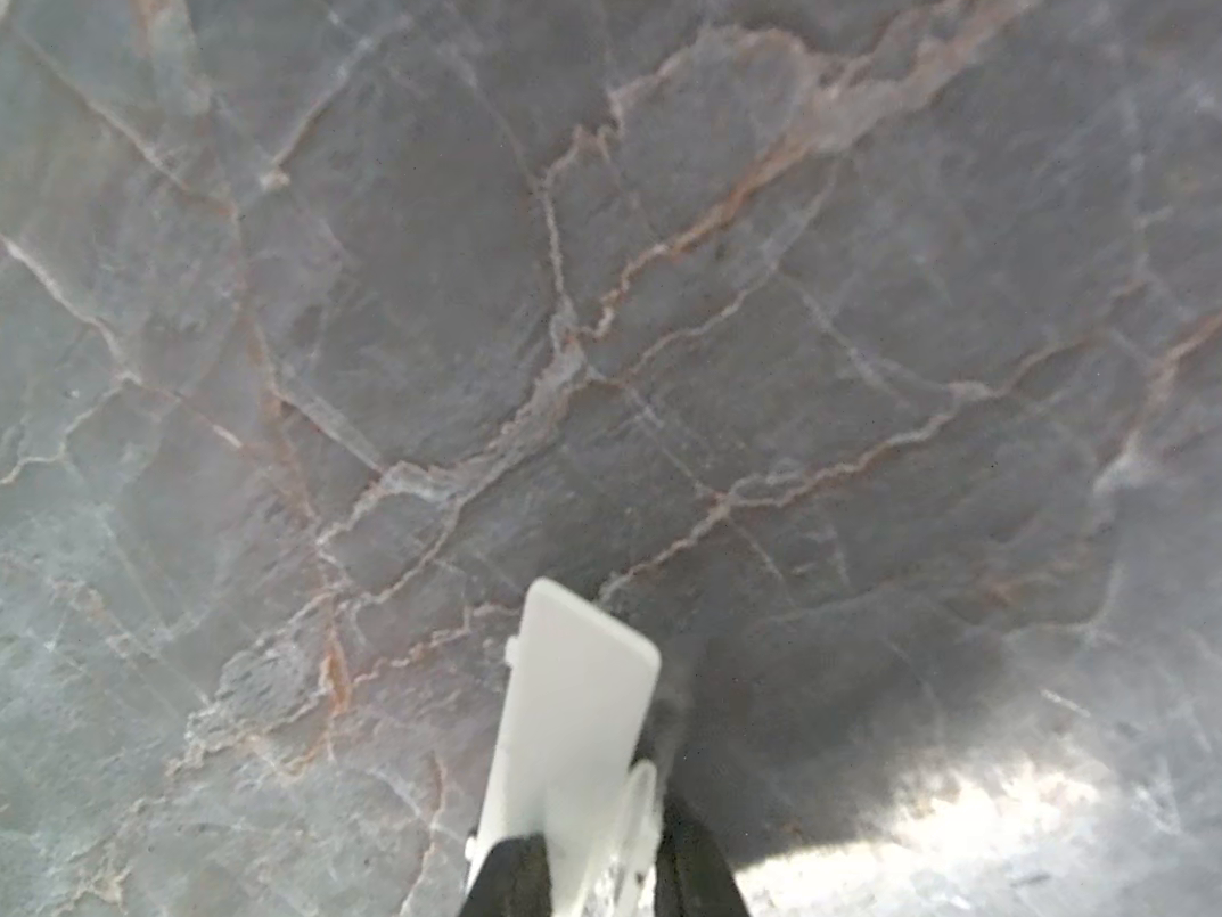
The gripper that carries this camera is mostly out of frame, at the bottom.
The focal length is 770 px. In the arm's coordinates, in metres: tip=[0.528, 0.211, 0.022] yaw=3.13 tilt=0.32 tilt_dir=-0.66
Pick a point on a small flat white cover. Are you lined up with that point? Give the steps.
Small flat white cover: pixel (573, 706)
Where the gripper would land: (617, 865)
Gap right in the image ~ -0.006 m
Gap up in the image ~ 0.021 m
Image right, in the arm's axes = (cos(yaw), sin(yaw)) = (cos(3.13), sin(3.13)) = (-1.000, 0.012)
Image up, in the arm's axes = (-sin(yaw), cos(yaw)) = (-0.012, -1.000)
Move = gap right * image right + gap up * image up = -0.006 * (-1.000, 0.012) + 0.021 * (-0.012, -1.000) = (0.006, -0.021) m
New position = tip + move = (0.528, 0.211) + (0.006, -0.021) = (0.534, 0.190) m
Distance to move = sqrt(0.006**2 + (-0.021)**2) = 0.022 m
Lined up (within 0.02 m)? 0.022 >= 0.02, so no
